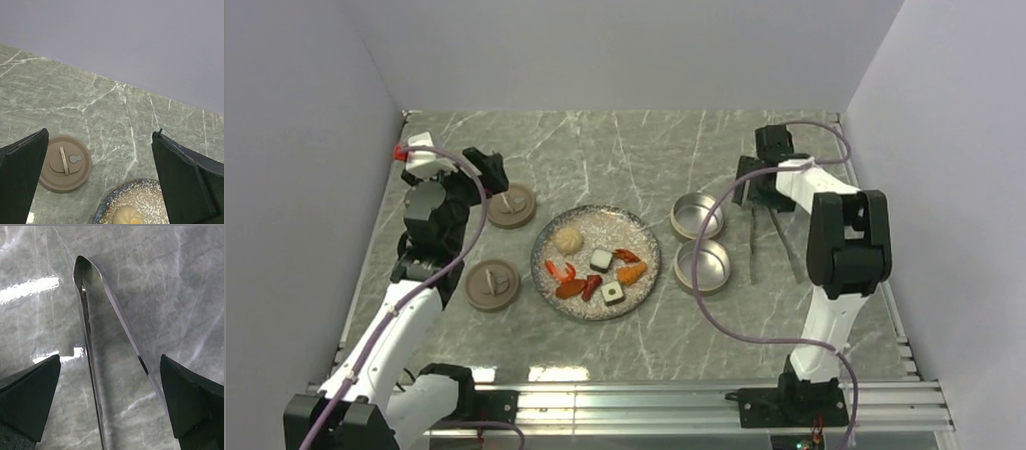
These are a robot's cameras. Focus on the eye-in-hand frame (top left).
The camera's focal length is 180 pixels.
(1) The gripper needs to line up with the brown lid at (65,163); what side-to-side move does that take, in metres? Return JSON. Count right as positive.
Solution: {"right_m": -0.076}
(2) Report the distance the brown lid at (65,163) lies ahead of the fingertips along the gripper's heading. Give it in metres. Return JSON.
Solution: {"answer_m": 0.070}
